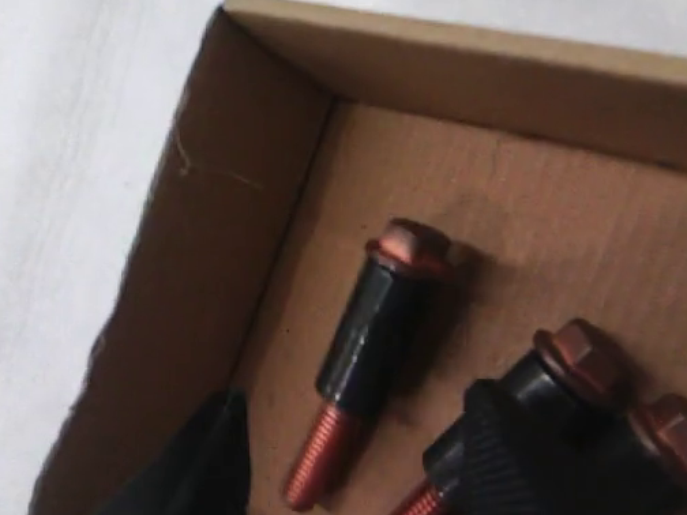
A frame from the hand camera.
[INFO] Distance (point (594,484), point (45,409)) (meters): 0.192
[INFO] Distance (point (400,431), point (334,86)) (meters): 0.088
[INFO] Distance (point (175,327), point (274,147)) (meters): 0.051
